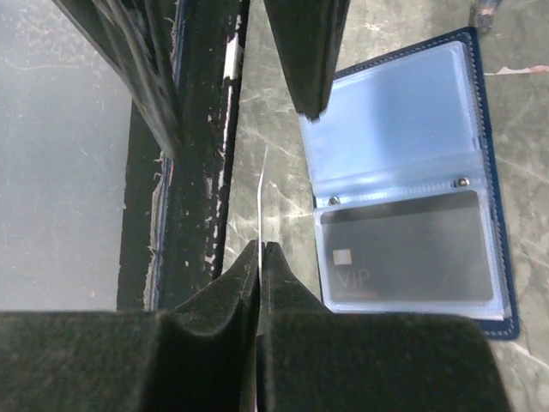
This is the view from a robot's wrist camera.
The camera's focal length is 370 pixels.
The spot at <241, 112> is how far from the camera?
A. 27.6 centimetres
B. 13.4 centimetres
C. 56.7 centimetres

A. 27.6 centimetres

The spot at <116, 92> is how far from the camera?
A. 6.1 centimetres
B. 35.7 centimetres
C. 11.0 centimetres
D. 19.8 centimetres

B. 35.7 centimetres

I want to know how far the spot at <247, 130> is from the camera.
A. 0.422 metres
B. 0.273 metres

B. 0.273 metres

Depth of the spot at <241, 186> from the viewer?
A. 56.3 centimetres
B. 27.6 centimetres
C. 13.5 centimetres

B. 27.6 centimetres

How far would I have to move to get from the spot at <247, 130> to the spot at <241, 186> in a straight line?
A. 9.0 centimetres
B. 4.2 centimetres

B. 4.2 centimetres

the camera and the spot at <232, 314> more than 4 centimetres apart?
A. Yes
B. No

A. Yes

